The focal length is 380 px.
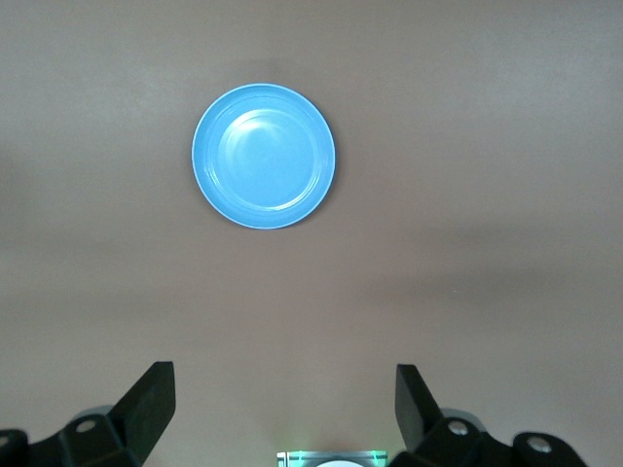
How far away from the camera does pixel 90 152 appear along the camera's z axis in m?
0.546

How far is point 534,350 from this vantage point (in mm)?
614

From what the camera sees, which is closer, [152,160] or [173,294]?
[152,160]

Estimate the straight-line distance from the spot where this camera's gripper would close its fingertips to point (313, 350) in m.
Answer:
0.473

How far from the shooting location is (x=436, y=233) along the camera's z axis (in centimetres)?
56.9

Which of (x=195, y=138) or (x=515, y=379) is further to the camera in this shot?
(x=515, y=379)

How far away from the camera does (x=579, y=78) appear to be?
51.6 cm

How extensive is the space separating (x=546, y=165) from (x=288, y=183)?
377 mm

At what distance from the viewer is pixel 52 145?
1.783 ft

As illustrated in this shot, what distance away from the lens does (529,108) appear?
20.69 inches

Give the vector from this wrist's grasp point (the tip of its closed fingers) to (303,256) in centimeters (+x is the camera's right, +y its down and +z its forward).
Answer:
(-0.6, -2.7, 41.6)

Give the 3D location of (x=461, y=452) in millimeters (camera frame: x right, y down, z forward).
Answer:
(37, 55, 95)

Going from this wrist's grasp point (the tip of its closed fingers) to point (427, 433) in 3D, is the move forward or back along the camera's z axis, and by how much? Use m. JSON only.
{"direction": "back", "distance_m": 0.056}

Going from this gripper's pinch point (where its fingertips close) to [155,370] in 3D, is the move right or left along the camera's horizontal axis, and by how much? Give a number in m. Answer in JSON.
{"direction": "left", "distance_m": 0.048}

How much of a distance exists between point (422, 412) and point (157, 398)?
0.299ft

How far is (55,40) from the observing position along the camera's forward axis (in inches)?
20.10

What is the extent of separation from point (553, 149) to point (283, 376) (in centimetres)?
54.3

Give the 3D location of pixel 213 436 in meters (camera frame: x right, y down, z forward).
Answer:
(-0.177, 0.356, 0.661)

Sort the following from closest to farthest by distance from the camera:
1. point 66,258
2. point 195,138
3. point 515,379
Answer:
1. point 195,138
2. point 66,258
3. point 515,379

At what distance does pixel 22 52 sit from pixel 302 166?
1.359 ft

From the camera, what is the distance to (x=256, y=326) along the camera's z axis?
1.997ft

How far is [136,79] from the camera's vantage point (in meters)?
0.521

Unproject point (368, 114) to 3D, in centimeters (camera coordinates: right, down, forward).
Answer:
(7.7, -17.0, 52.9)

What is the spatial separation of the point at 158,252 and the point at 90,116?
21.7 cm

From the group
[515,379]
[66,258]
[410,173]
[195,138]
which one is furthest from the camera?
[515,379]

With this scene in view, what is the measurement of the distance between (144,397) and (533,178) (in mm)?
586

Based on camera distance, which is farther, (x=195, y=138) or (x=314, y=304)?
(x=314, y=304)
